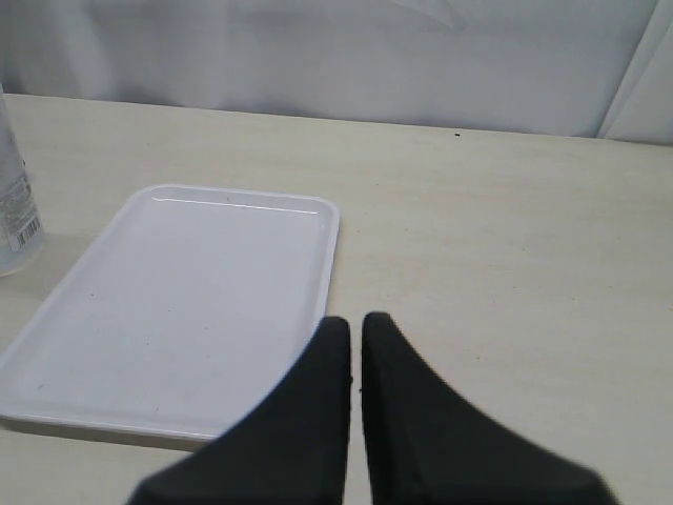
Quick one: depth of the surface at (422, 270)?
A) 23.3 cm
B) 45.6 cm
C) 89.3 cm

B)

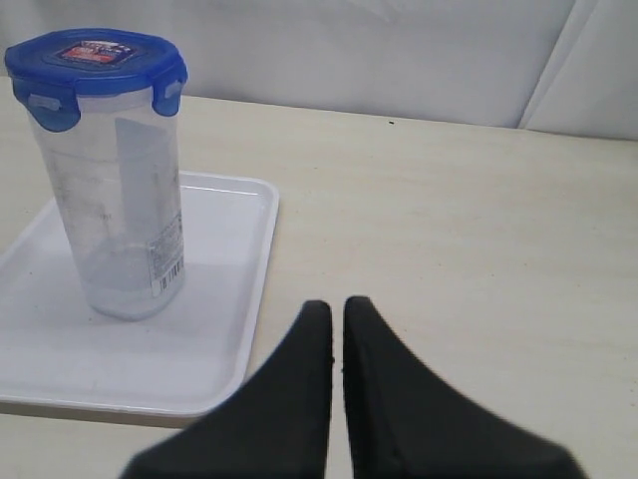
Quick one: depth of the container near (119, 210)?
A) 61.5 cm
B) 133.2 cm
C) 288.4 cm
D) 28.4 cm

D)

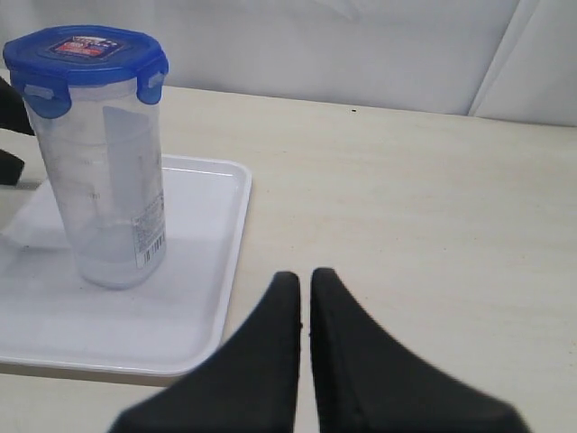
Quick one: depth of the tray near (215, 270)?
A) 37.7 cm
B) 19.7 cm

A)

